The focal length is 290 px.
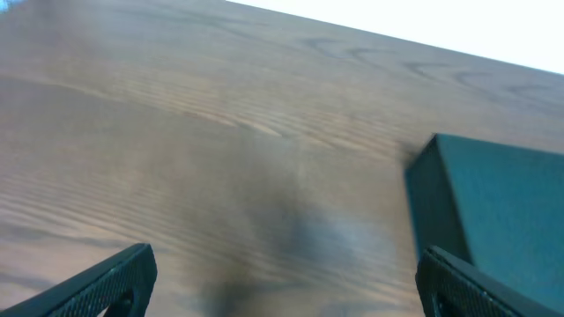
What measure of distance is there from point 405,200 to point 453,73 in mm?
337

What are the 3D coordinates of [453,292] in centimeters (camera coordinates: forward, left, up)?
(7.5, -4.5, -3.5)

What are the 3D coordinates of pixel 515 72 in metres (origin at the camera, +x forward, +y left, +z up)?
(0.578, -0.473, 0.177)

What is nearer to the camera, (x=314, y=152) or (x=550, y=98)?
(x=314, y=152)

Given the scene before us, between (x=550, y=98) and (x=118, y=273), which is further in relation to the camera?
(x=550, y=98)

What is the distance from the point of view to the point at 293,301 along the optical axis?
268 millimetres

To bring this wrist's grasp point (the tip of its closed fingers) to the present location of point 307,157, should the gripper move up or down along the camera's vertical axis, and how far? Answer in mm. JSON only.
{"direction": "up", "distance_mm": 36}

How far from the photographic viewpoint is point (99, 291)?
6.9cm

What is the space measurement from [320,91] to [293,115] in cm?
7.7

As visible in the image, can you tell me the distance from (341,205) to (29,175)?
0.35 m

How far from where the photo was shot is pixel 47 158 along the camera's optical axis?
325 millimetres

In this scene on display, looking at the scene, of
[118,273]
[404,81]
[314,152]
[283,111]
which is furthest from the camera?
[404,81]

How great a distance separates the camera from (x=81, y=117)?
36.7cm

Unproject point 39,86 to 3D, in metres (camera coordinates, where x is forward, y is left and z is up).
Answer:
(0.390, 0.337, 0.100)

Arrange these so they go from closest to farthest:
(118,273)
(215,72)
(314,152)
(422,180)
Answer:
(118,273), (422,180), (314,152), (215,72)

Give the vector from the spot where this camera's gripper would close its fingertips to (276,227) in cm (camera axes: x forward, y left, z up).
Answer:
(21.4, 0.7, -4.0)

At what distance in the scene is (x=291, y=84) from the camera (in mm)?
462

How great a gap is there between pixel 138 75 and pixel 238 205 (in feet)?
0.88

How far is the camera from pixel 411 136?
0.42 metres

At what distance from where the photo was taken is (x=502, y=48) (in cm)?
60.1

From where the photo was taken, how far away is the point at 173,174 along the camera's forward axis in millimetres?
333

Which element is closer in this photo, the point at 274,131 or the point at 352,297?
the point at 352,297

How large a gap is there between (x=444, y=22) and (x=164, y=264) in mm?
664

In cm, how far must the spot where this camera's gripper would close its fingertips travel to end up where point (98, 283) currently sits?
5.2

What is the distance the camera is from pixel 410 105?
467 mm

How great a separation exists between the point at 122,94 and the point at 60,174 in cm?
14.0

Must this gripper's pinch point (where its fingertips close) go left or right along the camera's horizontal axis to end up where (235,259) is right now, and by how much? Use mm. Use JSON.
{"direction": "left", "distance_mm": 47}
